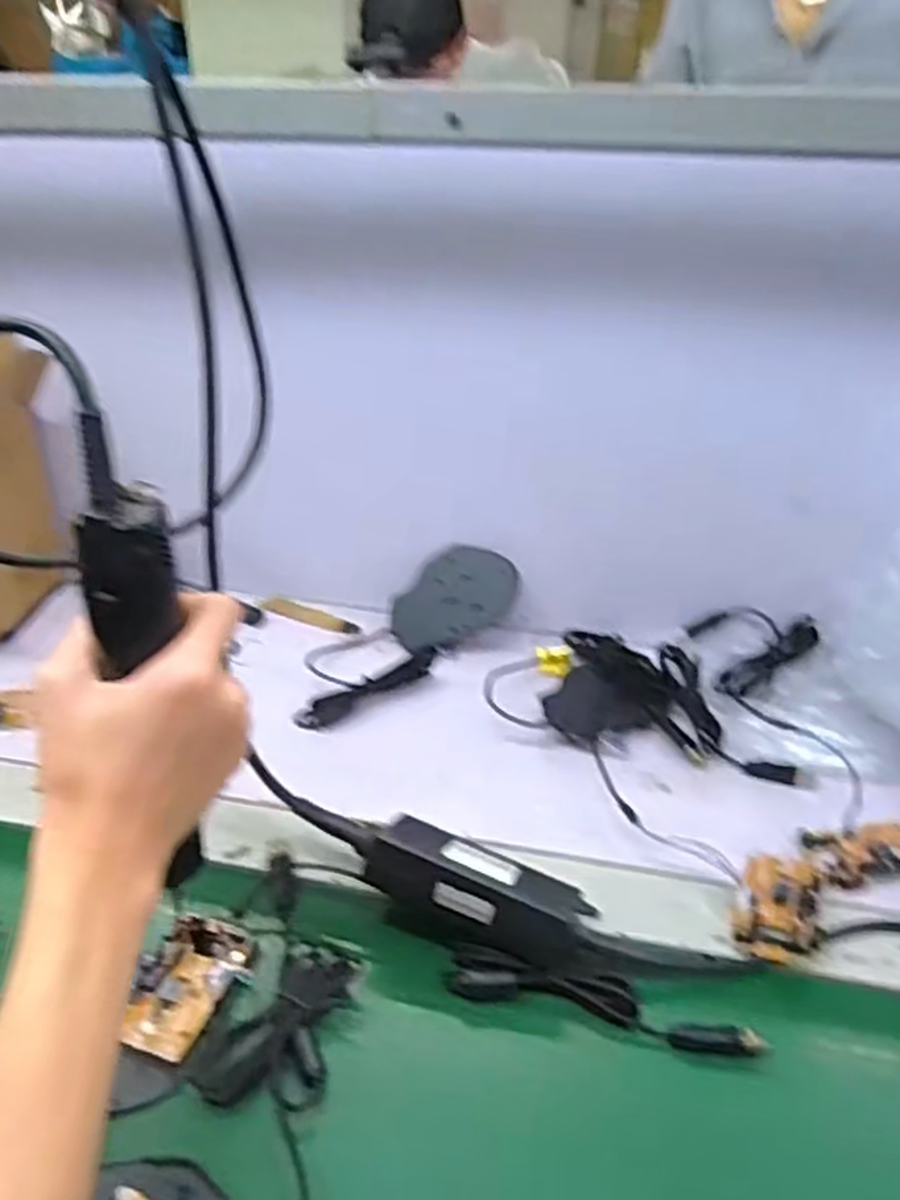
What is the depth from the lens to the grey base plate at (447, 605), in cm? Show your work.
Edge pixels: (392, 601), (517, 600)
Real span across the line of sight ≈ 10.3 cm
Apparent span = √((517 - 392)² + (601 - 600)²) = 125 px
Focal length ≈ 900 px
Distance from the camera = focal length × real span / apparent span = 900 × 10.3 / 125 = 74.2 cm
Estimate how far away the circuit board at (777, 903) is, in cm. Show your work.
Edge pixels: (776, 856), (776, 964)
Real span across the line of sight ≈ 6.2 cm
Apparent span = 964 - 856 = 108 px
Distance from the camera = focal length × real span / apparent span = 900 × 6.2 / 108 = 51.7 cm
